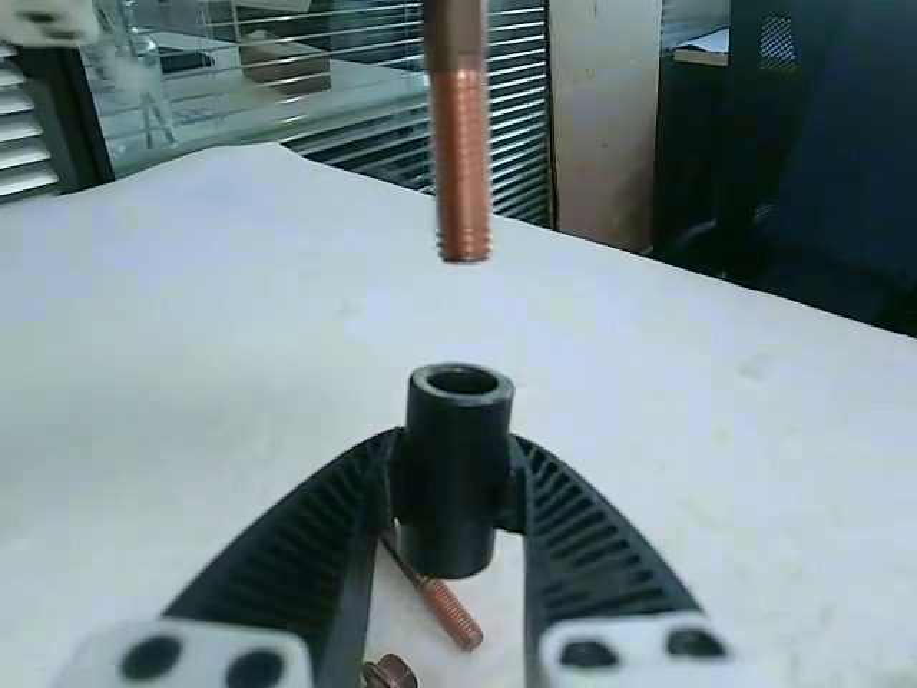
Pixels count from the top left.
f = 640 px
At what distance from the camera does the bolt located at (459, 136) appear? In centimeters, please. 10.3 centimeters
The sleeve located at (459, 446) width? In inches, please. 0.9 inches
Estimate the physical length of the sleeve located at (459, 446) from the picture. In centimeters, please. 4.2 centimeters
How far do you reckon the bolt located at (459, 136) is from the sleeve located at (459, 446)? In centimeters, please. 5.3 centimeters
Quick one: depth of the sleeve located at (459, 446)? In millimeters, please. 117 millimeters
